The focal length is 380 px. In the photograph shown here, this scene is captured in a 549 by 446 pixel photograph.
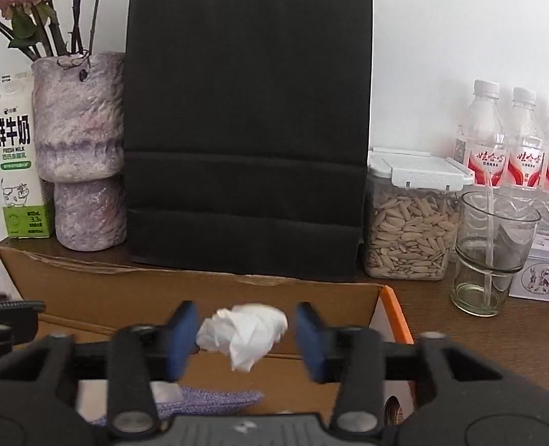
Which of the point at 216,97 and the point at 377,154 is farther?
the point at 377,154

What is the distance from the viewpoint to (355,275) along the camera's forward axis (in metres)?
0.41

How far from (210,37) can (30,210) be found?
0.34 metres

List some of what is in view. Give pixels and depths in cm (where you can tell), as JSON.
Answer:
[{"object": "crumpled white tissue", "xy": [243, 332], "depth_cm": 13.4}, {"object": "purple cloth", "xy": [206, 398]}, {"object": "glass", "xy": [491, 252]}]

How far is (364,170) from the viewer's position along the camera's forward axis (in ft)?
1.16

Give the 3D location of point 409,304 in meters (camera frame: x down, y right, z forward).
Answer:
(0.082, 0.137, 0.362)

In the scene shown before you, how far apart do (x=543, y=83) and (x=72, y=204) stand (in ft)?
2.07

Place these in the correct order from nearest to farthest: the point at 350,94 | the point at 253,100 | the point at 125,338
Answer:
the point at 125,338, the point at 350,94, the point at 253,100

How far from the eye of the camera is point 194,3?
1.087 feet

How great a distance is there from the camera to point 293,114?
13.80 inches

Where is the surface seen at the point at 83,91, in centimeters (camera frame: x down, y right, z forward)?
(-14.4, -20.6, 36.0)

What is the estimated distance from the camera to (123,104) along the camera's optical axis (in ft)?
1.20

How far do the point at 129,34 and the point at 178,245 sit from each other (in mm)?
237

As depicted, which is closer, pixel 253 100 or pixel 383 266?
pixel 253 100

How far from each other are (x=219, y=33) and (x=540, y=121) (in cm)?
41.2

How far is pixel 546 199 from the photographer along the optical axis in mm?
404

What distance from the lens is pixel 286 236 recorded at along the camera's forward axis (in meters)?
0.39

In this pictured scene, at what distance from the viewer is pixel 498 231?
1.015 ft
